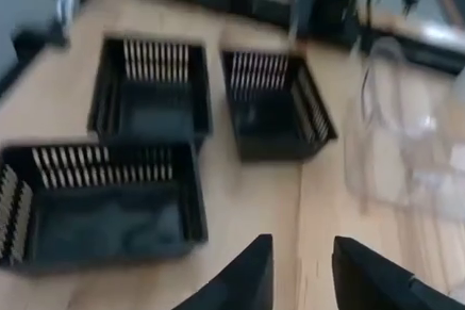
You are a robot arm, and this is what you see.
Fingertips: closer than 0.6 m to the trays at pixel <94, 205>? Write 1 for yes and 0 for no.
1

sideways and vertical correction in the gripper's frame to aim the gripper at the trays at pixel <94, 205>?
left: 0.177 m, then down: 0.071 m

